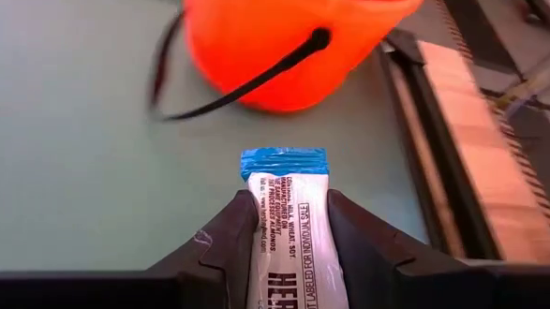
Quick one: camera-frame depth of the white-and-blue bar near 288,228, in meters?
I'd say 0.094 meters.

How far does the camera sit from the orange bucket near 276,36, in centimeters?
20.2 centimeters or so.

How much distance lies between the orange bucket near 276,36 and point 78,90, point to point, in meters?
Around 0.193 meters, point to point.

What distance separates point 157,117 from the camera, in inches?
I'd say 11.1 inches.

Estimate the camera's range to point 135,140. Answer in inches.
Its depth is about 10.3 inches.

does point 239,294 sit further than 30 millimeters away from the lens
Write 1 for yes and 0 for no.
1

